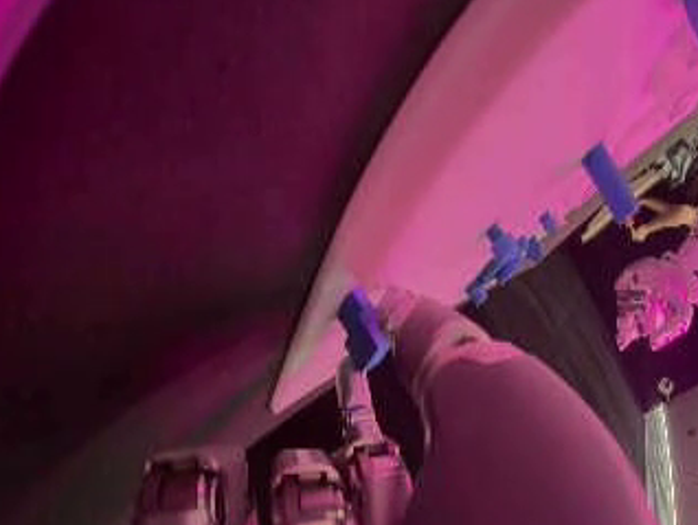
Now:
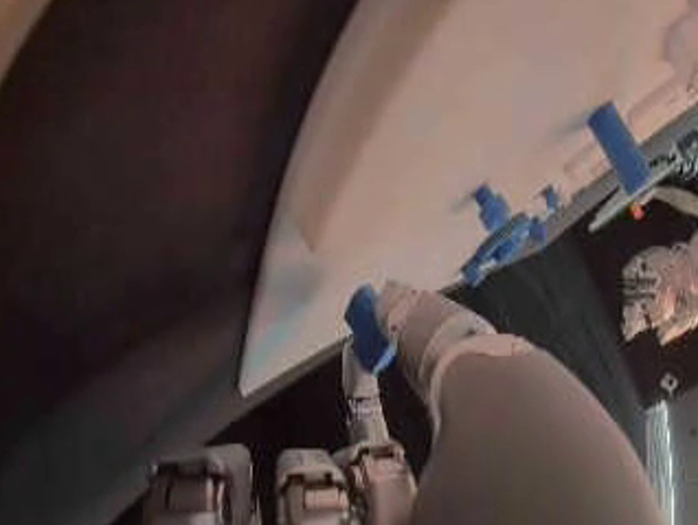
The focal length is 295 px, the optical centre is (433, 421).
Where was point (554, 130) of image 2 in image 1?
[553, 174]
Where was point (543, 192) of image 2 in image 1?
[540, 217]
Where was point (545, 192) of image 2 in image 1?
[542, 217]
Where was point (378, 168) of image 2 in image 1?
[420, 224]
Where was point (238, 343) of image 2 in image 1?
[275, 368]
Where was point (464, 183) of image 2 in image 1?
[477, 223]
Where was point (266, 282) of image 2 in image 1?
[310, 314]
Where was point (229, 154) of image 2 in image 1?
[296, 208]
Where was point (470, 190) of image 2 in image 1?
[484, 229]
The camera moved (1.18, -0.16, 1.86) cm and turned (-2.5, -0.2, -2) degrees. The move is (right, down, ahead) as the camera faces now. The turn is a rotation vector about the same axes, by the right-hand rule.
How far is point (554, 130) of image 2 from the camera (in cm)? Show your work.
Match in image 1: (553, 174)
Lens distortion: too large to triangulate
Estimated depth ≈ 9.7 cm
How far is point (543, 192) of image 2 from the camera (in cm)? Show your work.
Match in image 1: (540, 217)
Lens distortion: too large to triangulate
Estimated depth ≈ 22.2 cm
